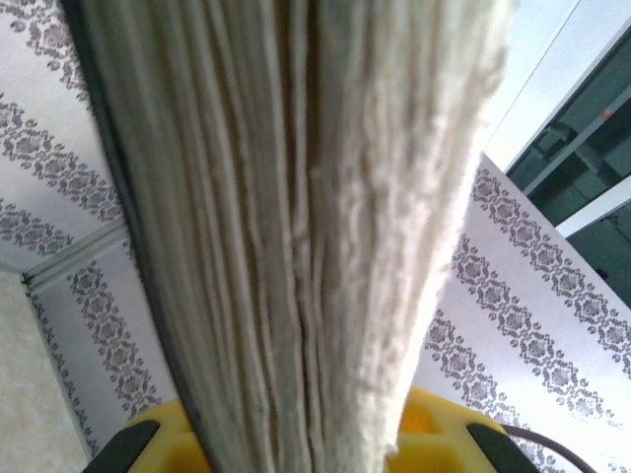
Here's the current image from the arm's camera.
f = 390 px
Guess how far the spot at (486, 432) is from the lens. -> approximately 60 millimetres
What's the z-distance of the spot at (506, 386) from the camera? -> approximately 684 millimetres
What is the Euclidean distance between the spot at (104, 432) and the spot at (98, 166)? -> approximately 484 millimetres
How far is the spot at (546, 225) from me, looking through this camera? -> approximately 763 millimetres
